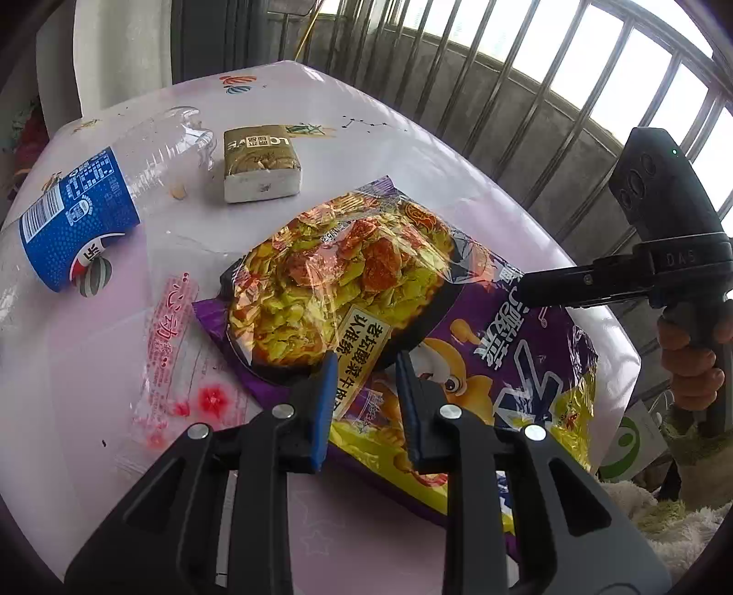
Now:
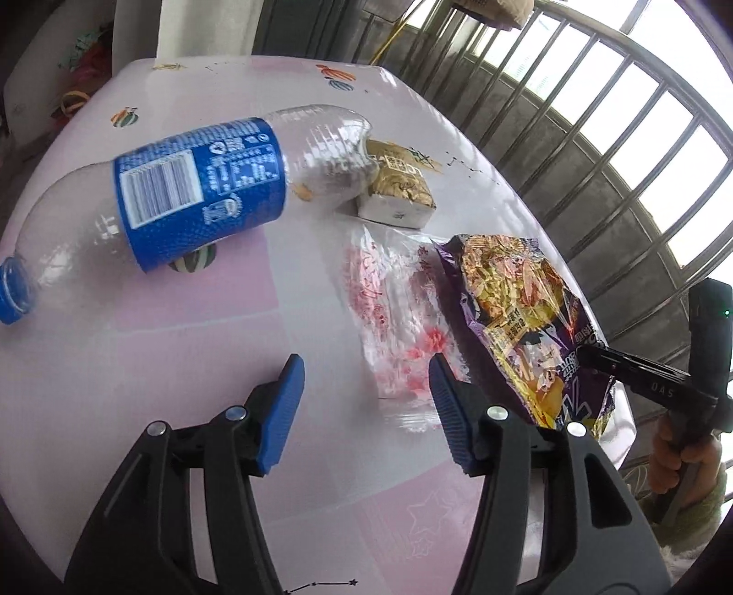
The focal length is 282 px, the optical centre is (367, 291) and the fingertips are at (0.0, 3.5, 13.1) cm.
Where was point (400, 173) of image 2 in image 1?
[259, 148]
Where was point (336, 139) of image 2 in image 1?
[180, 136]
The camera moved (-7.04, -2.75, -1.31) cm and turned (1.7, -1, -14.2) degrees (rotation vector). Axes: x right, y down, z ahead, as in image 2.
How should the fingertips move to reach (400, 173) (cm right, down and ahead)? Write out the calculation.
Same point in image 1: (259, 148)
Lens distortion: too large to triangulate
Depth ~ 18.7 cm
Right of the camera ~ 2.3 cm
Down from the camera ~ -8.4 cm
Offset = (right, down, depth) - fingertips = (2.3, -8.4, 18.7) - (0.0, 3.5, 13.1) = (2.3, -11.9, 5.6) cm
Between the fingers? no
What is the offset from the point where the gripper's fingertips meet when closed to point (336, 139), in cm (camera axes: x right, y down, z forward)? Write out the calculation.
Same point in image 1: (180, 136)
Lens distortion: too large to triangulate
Depth ~ 13.3 cm
Right of the camera ~ -1.6 cm
Down from the camera ~ -8.1 cm
Offset = (right, down, depth) - fingertips = (-1.6, -8.1, 13.3) - (0.0, 3.5, 13.1) = (-1.6, -11.6, 0.2) cm
Between the fingers? no
